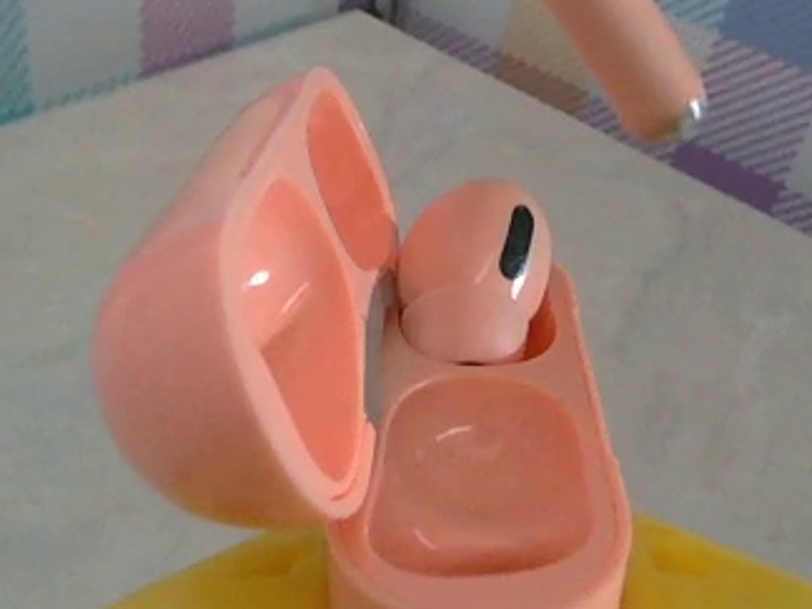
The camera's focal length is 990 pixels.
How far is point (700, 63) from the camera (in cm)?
74.5
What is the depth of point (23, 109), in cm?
62.2
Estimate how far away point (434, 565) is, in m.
0.065
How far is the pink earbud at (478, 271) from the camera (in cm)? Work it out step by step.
Physical size: about 1.5 cm
Edge pixels: (397, 271), (550, 271)
Size in the image = 550 - 397 = 153 px
Depth = focal length * physical size / size in the image = 990 * 1.5 / 153 = 9.7 cm
